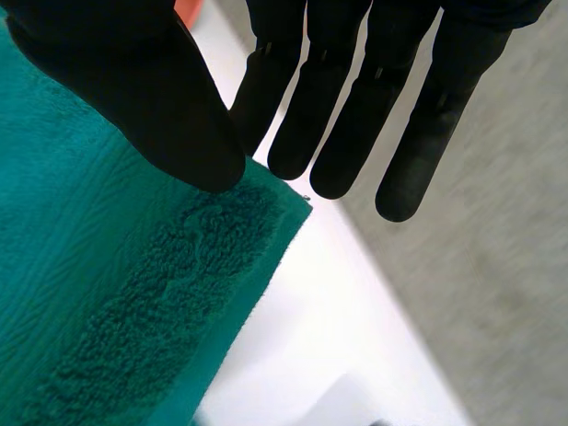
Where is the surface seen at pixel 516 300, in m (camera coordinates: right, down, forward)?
(0.352, 0.132, 0.545)

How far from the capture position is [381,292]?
630mm

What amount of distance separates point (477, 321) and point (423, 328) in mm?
87

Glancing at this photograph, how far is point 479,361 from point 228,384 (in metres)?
0.46

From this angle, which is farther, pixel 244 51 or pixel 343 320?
pixel 244 51

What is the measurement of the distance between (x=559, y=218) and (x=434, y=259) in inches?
7.17

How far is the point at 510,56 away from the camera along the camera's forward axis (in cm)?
52.4

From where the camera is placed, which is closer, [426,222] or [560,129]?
[560,129]

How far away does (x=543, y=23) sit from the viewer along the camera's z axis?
19.68 inches

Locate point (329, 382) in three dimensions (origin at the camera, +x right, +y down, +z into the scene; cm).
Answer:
(5.0, 18.7, 40.2)

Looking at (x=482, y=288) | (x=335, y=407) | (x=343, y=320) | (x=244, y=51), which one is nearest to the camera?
(x=335, y=407)

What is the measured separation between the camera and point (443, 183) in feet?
1.95

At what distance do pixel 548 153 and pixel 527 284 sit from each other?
0.639ft

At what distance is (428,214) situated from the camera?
1.998ft

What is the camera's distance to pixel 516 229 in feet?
1.77

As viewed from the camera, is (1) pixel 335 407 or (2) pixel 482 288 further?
(2) pixel 482 288

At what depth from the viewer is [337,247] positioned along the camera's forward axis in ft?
1.95

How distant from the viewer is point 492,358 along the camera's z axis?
56.7 cm

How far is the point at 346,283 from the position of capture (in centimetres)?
55.0

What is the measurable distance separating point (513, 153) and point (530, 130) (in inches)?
1.50

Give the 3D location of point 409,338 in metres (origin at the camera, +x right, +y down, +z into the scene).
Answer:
(0.209, 0.209, 0.606)

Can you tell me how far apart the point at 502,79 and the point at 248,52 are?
51.3 centimetres

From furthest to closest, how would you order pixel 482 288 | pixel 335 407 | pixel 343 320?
pixel 482 288 → pixel 343 320 → pixel 335 407
